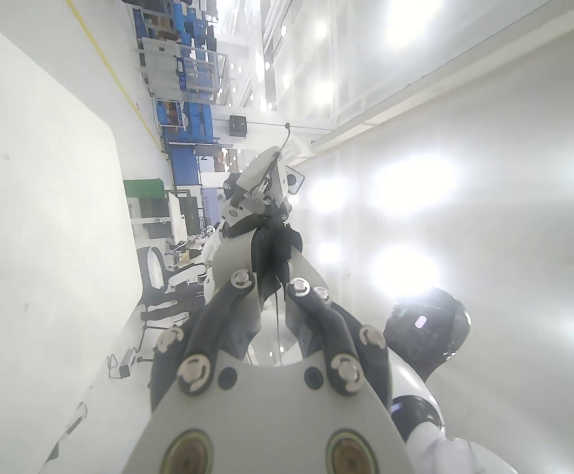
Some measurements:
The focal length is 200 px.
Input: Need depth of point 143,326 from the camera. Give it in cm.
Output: About 257.5 centimetres from the camera.
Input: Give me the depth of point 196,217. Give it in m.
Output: About 3.458 metres.
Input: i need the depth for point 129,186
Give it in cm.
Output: Roughly 234.1 centimetres.
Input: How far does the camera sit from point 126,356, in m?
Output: About 2.027 metres from the camera.
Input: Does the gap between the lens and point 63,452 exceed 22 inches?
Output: yes
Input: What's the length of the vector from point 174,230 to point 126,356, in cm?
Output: Approximately 134.5 centimetres.
